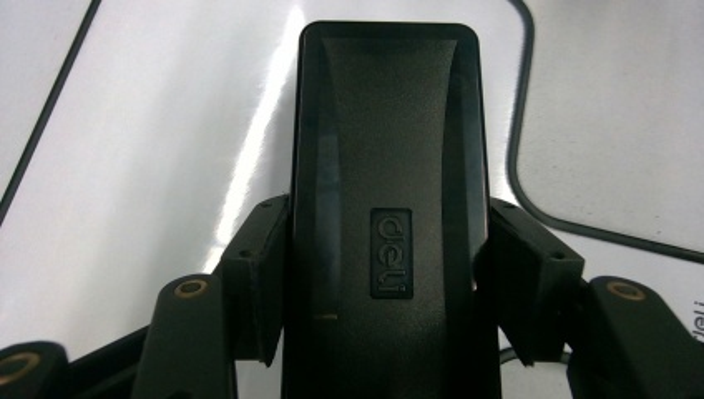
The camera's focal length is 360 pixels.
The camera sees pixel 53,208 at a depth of 12 centimeters.
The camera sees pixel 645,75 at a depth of 13 centimeters.
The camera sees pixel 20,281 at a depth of 12 centimeters.
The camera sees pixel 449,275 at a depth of 8 centimeters.
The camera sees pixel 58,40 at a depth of 14 centimeters.
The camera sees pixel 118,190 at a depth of 12 centimeters.
